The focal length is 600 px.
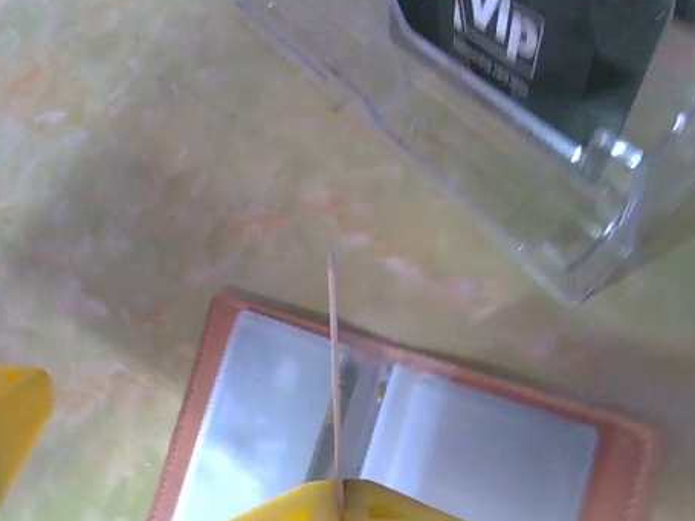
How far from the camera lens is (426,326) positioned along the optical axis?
197 millimetres

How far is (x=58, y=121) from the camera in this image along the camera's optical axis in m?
0.323

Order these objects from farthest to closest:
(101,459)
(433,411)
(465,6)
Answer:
(101,459), (433,411), (465,6)

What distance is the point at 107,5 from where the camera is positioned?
32.5cm

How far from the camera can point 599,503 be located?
0.159 metres

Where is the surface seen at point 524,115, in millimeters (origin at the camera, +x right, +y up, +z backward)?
(48, 40, -165)

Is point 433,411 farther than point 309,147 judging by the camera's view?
No

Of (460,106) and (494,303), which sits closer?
(494,303)

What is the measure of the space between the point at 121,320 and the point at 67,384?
4.3 cm

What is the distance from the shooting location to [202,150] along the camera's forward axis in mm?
264

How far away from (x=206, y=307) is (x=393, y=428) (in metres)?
0.097

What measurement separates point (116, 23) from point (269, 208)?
161 millimetres

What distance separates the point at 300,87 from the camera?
246 mm

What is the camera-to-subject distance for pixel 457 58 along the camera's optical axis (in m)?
0.175

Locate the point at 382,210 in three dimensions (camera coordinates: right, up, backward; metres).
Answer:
(0.012, 0.018, -0.215)

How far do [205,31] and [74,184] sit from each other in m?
0.103

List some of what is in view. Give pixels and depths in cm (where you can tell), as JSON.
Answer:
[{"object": "thin card", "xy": [333, 336]}, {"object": "open brown leatherette card holder", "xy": [255, 422], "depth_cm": 20.8}, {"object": "clear plastic stand", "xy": [555, 207]}]

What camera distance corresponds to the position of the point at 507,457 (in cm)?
17.0
